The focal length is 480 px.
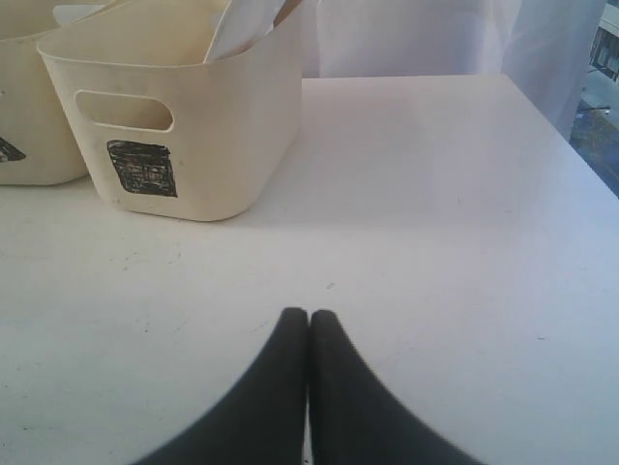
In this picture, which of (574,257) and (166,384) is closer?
(166,384)

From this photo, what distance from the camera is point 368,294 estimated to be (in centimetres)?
33.1

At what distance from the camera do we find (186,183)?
377 millimetres

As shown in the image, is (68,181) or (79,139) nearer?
(79,139)

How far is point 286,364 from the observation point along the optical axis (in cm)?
8.7

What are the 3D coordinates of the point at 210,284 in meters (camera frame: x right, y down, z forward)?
(-0.071, 0.052, 0.346)

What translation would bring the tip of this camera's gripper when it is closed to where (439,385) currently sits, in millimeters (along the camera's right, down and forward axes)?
(74, 64, 148)

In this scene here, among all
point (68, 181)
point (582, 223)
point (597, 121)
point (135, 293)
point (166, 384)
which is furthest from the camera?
point (597, 121)

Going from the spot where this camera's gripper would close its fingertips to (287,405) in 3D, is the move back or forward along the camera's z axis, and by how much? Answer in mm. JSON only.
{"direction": "back", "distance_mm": 45}

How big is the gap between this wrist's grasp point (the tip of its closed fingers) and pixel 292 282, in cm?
22.4

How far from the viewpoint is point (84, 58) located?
1.279 feet

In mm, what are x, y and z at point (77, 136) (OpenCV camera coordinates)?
(-179, -60, 373)

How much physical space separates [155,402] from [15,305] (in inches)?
5.68

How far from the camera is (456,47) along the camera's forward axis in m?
0.755

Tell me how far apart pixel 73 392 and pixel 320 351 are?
24.1cm

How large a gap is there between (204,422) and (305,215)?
1.137ft

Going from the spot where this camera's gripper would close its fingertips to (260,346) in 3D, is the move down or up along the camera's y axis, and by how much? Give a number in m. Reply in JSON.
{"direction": "down", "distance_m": 0.051}

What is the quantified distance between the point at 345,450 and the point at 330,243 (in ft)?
1.044

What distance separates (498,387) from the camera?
0.266 metres

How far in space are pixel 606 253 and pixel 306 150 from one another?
29.1cm

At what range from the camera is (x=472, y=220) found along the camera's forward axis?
39.8 cm

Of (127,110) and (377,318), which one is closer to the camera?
(377,318)

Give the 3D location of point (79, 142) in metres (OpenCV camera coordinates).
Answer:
(-0.180, -0.055, 0.378)

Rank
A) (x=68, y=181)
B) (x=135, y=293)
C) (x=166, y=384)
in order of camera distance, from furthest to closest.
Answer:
1. (x=68, y=181)
2. (x=135, y=293)
3. (x=166, y=384)

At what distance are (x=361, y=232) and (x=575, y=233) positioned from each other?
0.548 feet

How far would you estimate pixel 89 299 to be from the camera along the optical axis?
1.110ft

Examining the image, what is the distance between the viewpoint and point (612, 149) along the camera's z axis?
203.9 centimetres
